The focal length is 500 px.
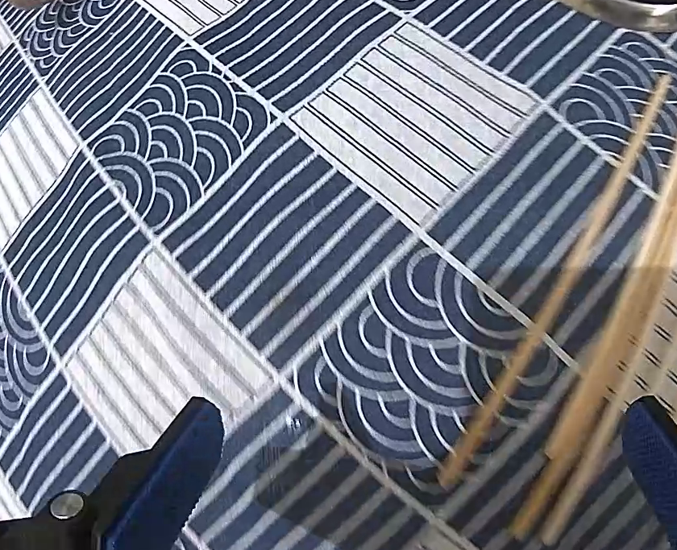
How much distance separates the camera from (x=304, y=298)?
181 mm

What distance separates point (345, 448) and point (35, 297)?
0.527 feet

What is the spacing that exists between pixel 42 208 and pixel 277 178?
129 mm

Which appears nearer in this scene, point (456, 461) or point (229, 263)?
point (456, 461)

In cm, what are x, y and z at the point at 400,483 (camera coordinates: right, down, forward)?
(2.0, 7.2, 16.0)

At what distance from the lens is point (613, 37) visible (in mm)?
184

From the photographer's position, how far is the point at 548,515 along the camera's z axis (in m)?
0.146

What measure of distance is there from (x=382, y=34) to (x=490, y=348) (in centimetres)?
14.2

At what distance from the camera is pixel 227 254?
0.625 ft

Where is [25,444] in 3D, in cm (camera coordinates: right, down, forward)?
(-15.2, 7.9, 19.2)

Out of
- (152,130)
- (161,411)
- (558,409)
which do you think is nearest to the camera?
(558,409)

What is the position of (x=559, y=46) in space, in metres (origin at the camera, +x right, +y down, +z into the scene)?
(0.095, -0.102, 0.186)

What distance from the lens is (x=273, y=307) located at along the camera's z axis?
18.2 centimetres

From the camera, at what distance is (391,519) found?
0.158 metres

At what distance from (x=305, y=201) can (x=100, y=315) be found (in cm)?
10.2

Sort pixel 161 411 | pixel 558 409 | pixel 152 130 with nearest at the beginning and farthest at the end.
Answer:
pixel 558 409 < pixel 161 411 < pixel 152 130

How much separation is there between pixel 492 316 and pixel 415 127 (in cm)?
8.0

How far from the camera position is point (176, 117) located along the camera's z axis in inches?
8.31

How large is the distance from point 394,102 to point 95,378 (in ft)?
0.559

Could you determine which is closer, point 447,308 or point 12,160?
point 447,308

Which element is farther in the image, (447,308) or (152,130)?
(152,130)

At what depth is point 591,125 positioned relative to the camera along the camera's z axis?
17.6 centimetres

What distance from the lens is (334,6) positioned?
21.0cm
